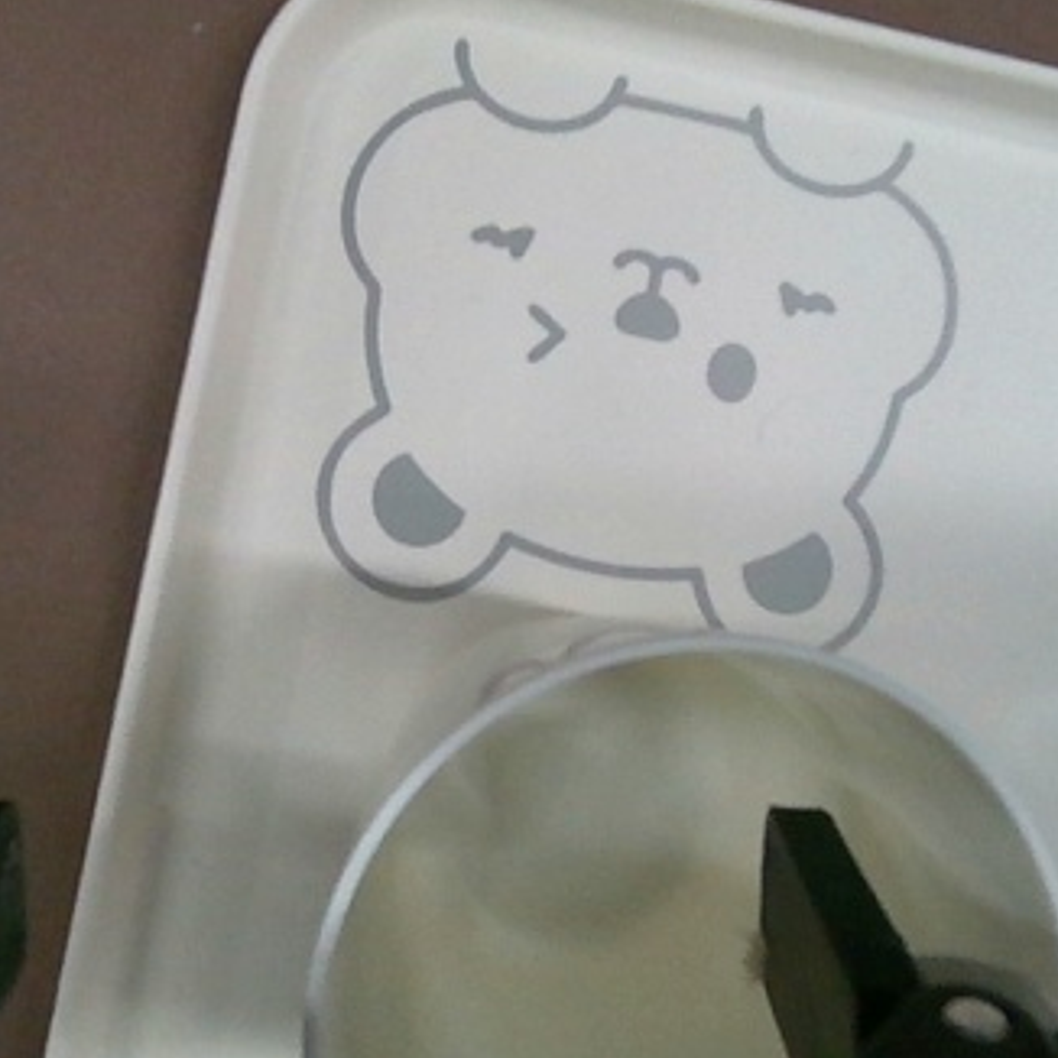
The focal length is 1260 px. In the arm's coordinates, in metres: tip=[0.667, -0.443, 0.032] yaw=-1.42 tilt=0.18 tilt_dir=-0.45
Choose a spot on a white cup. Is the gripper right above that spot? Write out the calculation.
White cup: pixel (537, 994)
Where the gripper would land: (385, 813)
Error right in the image ≈ 0.024 m
Error up in the image ≈ -0.030 m
Image right, in the arm's axes = (cos(yaw), sin(yaw)) = (cos(-1.42), sin(-1.42)) = (0.150, -0.989)
Image up, in the arm's axes = (-sin(yaw), cos(yaw)) = (0.989, 0.150)
Move = error right * image right + error up * image up = 0.024 * (0.150, -0.989) + (-0.030) * (0.989, 0.150) = (-0.026, -0.028) m
New position = tip + move = (0.667, -0.443) + (-0.026, -0.028) = (0.641, -0.471) m
Distance to move = sqrt((-0.026)^2 + (-0.028)^2) = 0.038 m
Lined up (within 0.02 m)? 0.038 >= 0.02, so no
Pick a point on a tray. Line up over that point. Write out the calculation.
Tray: pixel (637, 296)
Where the gripper would land: (385, 813)
Error right in the image ≈ 0.043 m
Error up in the image ≈ 0.081 m
Image right, in the arm's axes = (cos(yaw), sin(yaw)) = (cos(-1.42), sin(-1.42)) = (0.150, -0.989)
Image up, in the arm's axes = (-sin(yaw), cos(yaw)) = (0.989, 0.150)
Move = error right * image right + error up * image up = 0.043 * (0.150, -0.989) + 0.081 * (0.989, 0.150) = (0.087, -0.030) m
New position = tip + move = (0.667, -0.443) + (0.087, -0.030) = (0.754, -0.473) m
Distance to move = sqrt(0.087^2 + (-0.030)^2) = 0.092 m
Lined up before the move (within 0.02 m)? 0.092 >= 0.02, so no
